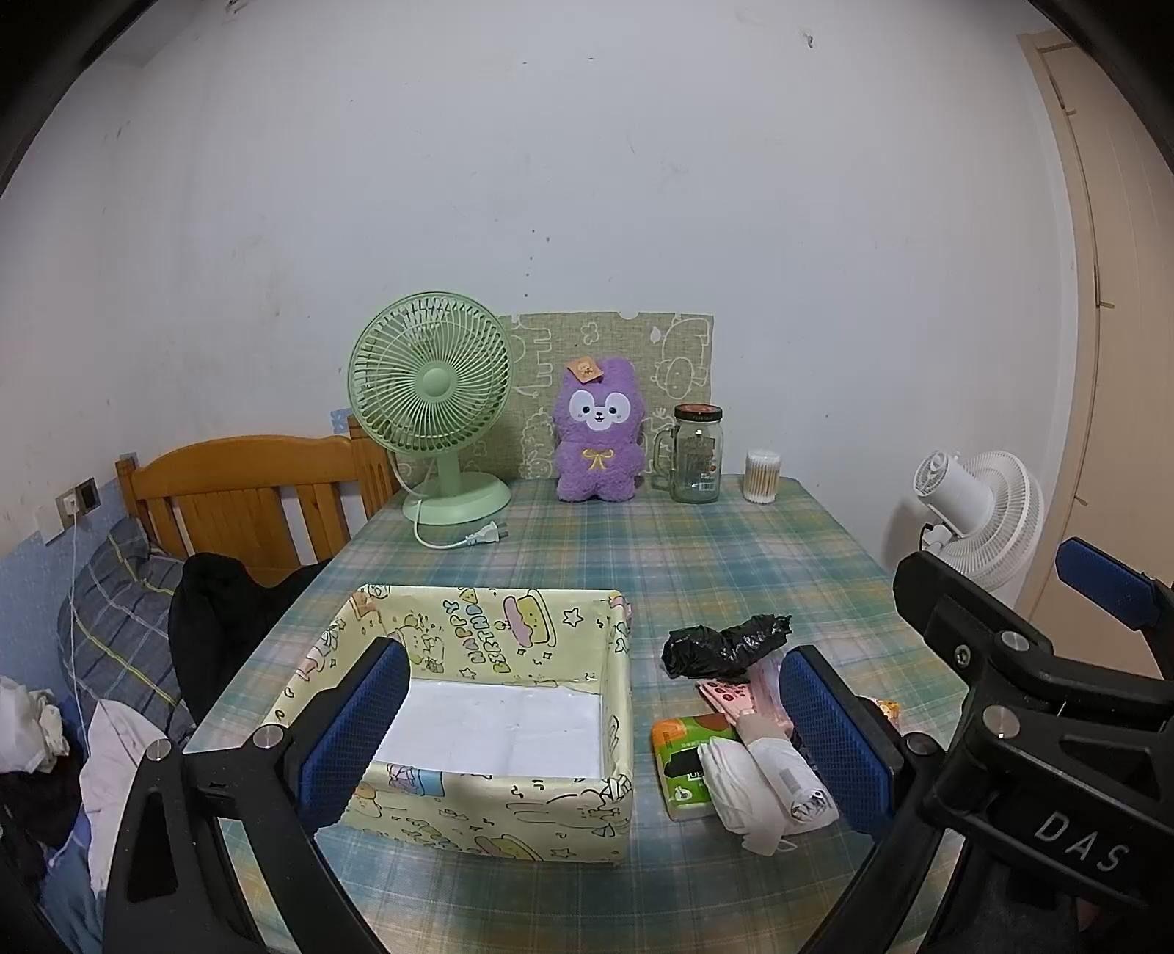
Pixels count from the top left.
If this photo were flipped top-to-bottom, which side of the wooden chair at pixel column 242, row 492 would the green tissue pack at pixel column 682, row 763 be on: left or right?
Answer: right
Poking the wooden chair at pixel column 242, row 492 so it moves away from the image's vertical centre line: left or right side?
Answer: right
Would the lens need a shorter focus distance for the wooden chair at pixel column 242, row 492 than for the green tissue pack at pixel column 682, row 763?
Answer: no
